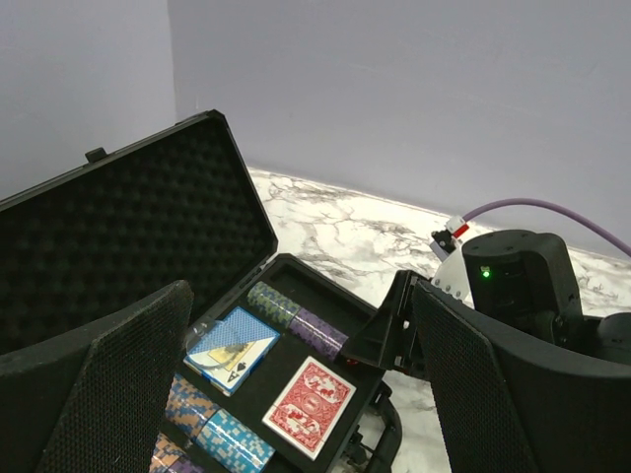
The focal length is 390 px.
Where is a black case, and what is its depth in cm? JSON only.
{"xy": [161, 211], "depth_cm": 44.2}
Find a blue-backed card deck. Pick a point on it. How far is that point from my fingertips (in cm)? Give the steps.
Where the fingertips would meet: at (301, 290), depth ~ 14.9 cm
Blue-backed card deck: at (242, 332), depth ~ 45.1 cm
Ahead = object depth - fingertip depth = 45.1 - 14.9 = 30.2 cm
Right of the fingertips ~ -8.3 cm
Down from the fingertips ~ 8.8 cm
Straight-line distance = sqrt(ahead**2 + right**2 + down**2) = sqrt(30.2**2 + (-8.3)**2 + 8.8**2) = 32.5 cm
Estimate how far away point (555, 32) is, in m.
0.55
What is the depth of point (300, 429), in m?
0.39
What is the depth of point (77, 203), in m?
0.37
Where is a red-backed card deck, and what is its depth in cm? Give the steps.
Pixel: (306, 413)
Opposite edges: (287, 440), (335, 374)
Apparent span = sqrt((335 - 287)**2 + (440 - 374)**2) = 82 px
Actual span ~ 8.8 cm
Depth = focal length * actual span / apparent span = 390 * 8.8 / 82 = 41.9 cm
